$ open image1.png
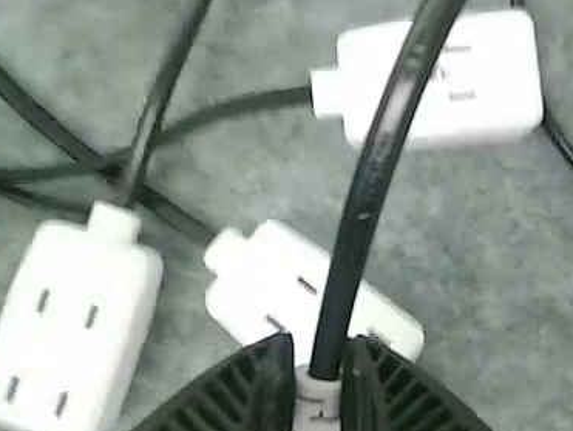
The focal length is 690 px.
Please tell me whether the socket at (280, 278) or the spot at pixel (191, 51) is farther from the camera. the spot at pixel (191, 51)
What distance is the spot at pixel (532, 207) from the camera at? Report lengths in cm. 18.6 centimetres
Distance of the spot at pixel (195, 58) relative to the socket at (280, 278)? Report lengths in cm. 6.9 centimetres
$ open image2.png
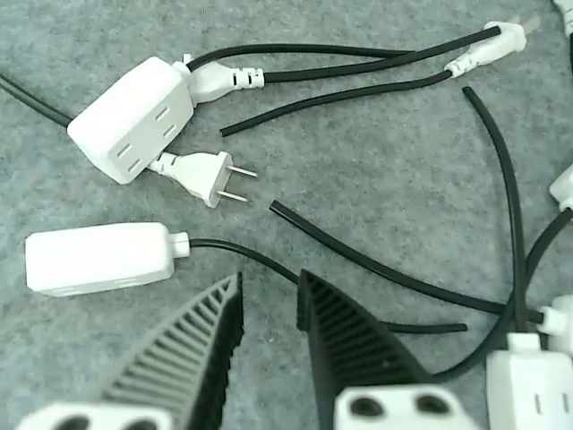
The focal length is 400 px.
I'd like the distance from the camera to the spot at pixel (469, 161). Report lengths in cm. 21.2 centimetres
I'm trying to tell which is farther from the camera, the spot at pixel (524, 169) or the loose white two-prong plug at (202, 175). the spot at pixel (524, 169)
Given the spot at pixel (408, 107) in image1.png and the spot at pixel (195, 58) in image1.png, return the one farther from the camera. the spot at pixel (195, 58) in image1.png
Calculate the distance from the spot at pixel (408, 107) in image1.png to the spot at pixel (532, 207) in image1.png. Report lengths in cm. 9.2 centimetres
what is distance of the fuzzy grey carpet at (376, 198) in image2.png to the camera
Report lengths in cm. 20.0 centimetres
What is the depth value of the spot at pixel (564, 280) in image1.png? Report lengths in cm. 18.3 centimetres
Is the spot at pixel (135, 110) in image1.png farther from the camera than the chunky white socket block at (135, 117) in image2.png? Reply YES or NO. YES
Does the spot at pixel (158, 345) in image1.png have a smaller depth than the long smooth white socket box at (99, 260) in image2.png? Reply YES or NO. NO
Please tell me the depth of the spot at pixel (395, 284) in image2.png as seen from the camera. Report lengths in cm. 18.7 centimetres
